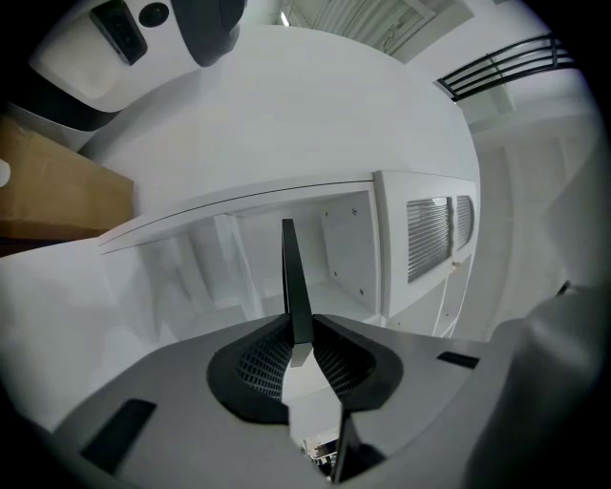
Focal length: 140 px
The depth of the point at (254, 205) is 7.1 inches.
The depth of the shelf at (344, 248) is 13.8 inches.
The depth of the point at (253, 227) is 16.1 inches.
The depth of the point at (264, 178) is 15.6 inches.
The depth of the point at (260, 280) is 17.0 inches.
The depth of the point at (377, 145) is 19.4 inches.
